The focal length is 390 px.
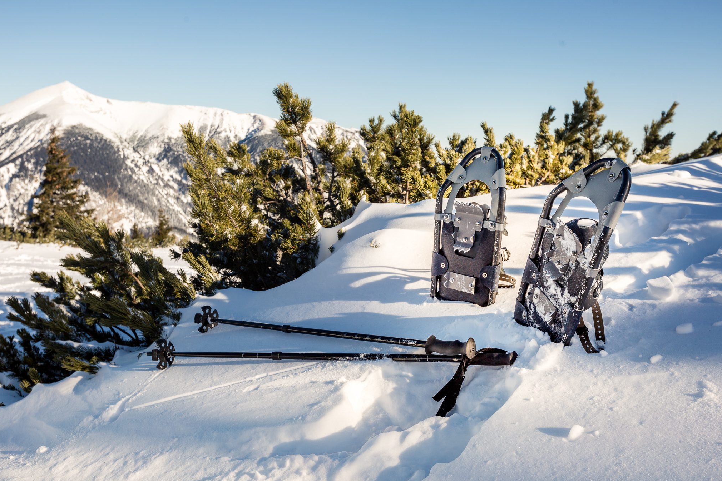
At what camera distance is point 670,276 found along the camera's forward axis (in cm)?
282

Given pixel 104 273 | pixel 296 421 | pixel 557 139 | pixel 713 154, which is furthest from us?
pixel 713 154

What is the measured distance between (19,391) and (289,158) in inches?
154

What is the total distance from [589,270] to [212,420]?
2341 mm

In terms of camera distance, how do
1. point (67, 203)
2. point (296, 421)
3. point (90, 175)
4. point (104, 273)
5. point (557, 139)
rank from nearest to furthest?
point (296, 421), point (104, 273), point (557, 139), point (67, 203), point (90, 175)

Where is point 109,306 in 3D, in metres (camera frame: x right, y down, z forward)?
(-2.30, 0.60, 3.53)

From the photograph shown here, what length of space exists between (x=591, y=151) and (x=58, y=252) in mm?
17366

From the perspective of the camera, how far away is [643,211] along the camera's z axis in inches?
164

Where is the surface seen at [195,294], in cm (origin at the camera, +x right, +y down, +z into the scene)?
(-175, 57, 407)

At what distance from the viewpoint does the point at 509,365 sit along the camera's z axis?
218 cm

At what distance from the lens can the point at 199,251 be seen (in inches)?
196

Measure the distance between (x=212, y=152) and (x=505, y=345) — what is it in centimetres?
436

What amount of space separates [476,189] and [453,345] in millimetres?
4393

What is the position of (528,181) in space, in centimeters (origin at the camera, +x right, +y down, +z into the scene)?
(296, -105, 680)

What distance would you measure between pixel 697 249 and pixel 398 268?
2.59m

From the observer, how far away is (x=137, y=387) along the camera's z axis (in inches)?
114

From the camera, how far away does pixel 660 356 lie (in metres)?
2.04

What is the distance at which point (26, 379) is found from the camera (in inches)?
154

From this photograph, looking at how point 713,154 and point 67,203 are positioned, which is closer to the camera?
point 713,154

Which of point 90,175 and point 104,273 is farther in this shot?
point 90,175

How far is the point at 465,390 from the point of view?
212cm

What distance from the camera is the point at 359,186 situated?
6.27 meters

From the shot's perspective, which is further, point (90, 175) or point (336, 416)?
point (90, 175)
